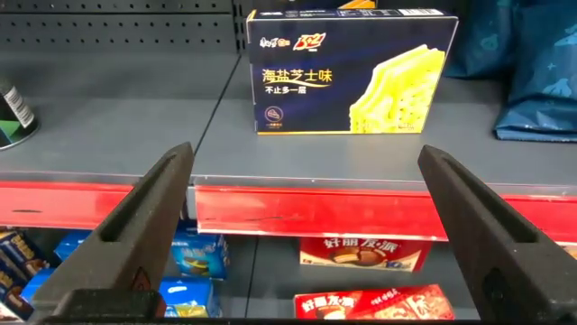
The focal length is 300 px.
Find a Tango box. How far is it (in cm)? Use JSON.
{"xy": [347, 63], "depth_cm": 24.4}
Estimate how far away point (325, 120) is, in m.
0.277
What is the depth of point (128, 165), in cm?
25.8
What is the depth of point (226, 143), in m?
0.279
